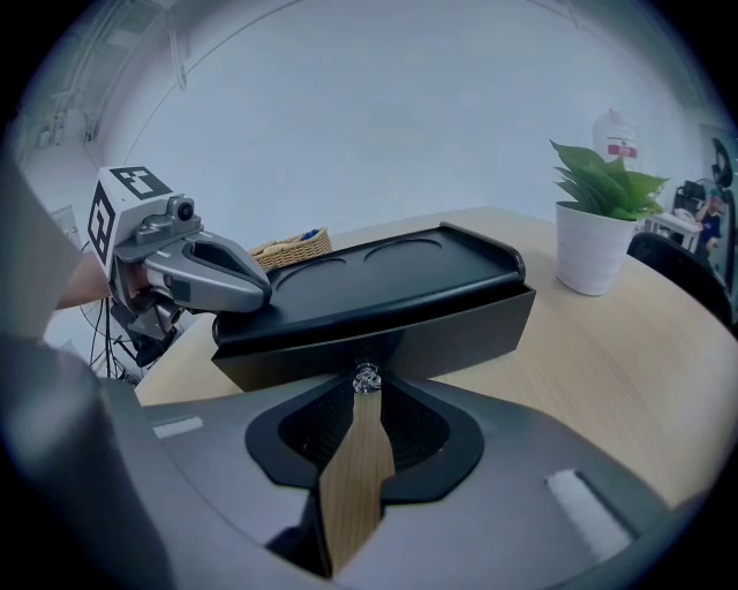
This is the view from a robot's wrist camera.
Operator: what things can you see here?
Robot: a wooden table with a black box and lid, a green plant in a white pot, a wicker basket, and a grey gripper with black and white markers on it.
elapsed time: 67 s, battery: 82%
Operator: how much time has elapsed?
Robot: 67 s
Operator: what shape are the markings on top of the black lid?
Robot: rounded, like circles
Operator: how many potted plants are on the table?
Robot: just one
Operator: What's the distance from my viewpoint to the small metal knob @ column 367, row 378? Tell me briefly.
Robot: Close to 111 millimeters.
